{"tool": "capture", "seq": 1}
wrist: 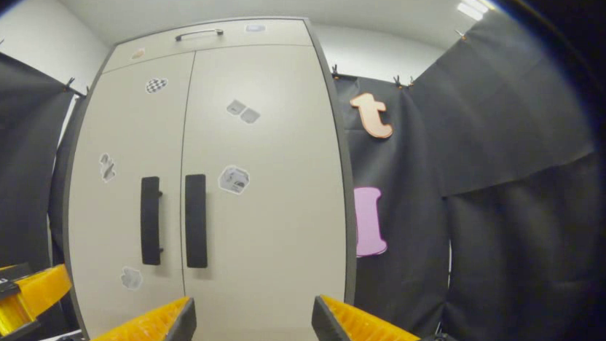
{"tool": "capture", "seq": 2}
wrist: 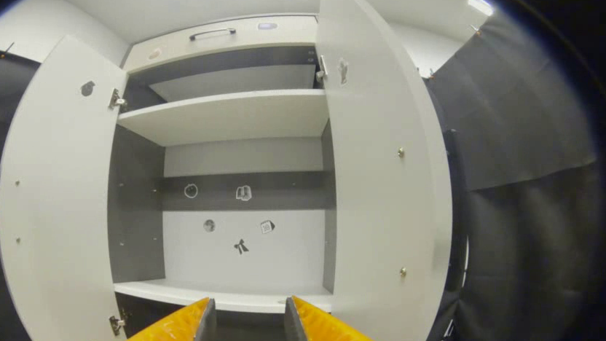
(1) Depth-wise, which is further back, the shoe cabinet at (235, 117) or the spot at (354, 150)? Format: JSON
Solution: {"value": "shoe cabinet at (235, 117)"}
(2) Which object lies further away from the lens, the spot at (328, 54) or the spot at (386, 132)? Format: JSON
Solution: {"value": "spot at (328, 54)"}
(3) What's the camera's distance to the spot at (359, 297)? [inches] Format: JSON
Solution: {"value_in": 9.6}
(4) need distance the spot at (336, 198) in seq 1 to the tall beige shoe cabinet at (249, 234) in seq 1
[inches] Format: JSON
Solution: {"value_in": 5.8}
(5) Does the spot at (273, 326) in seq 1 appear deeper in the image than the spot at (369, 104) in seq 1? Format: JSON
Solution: {"value": false}
